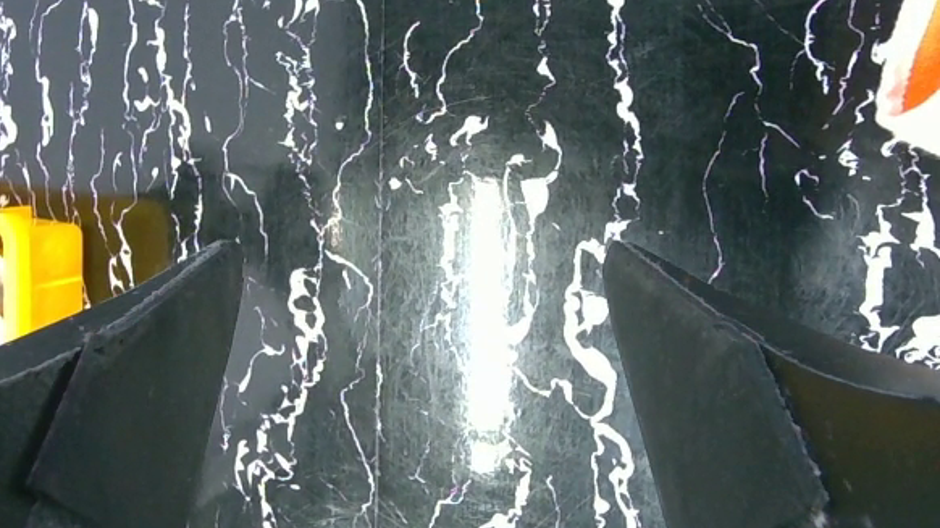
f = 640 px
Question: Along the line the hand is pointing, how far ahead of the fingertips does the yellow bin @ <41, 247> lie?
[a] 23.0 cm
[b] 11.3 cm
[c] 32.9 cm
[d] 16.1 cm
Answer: [d] 16.1 cm

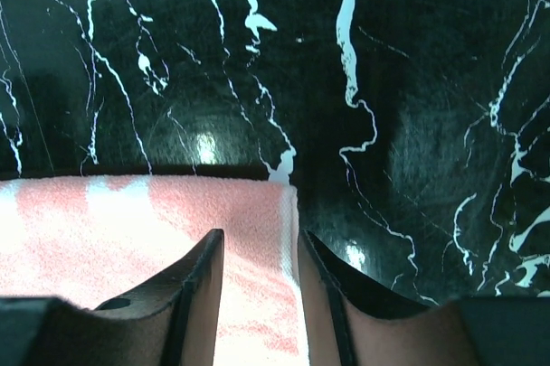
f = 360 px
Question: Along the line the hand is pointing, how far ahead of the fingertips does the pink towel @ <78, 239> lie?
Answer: 2.2 cm

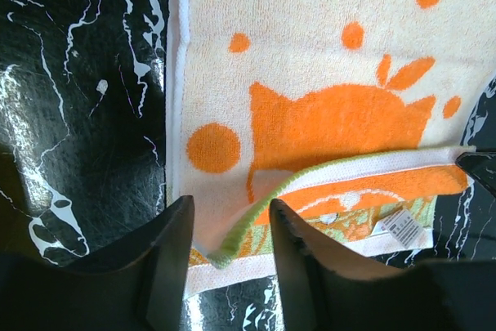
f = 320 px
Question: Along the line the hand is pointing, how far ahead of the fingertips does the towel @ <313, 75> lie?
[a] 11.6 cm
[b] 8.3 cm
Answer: [b] 8.3 cm

